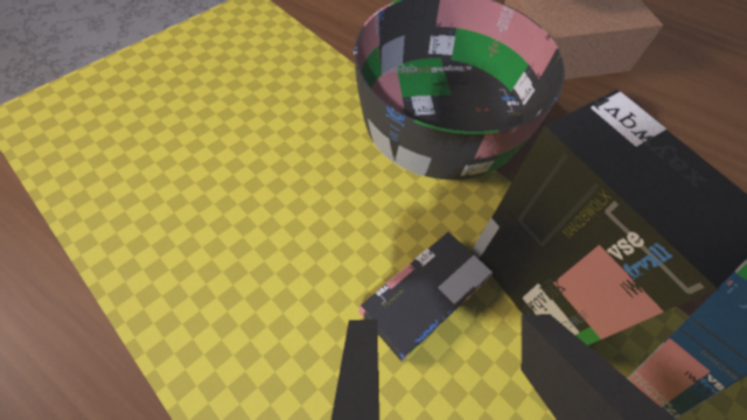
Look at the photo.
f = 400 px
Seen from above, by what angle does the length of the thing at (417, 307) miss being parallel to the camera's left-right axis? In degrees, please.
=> 41
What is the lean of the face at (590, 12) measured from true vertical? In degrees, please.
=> 90
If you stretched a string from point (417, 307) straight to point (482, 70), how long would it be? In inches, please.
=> 8.5
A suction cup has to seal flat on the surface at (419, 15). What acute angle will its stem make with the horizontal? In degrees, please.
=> 5
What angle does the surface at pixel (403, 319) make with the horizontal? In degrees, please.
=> 0
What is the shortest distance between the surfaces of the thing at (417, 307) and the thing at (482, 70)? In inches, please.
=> 1.7
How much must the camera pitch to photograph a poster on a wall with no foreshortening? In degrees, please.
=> 60
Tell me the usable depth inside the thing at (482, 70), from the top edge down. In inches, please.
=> 2.1
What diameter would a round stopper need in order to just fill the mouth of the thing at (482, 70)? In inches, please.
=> 5.3
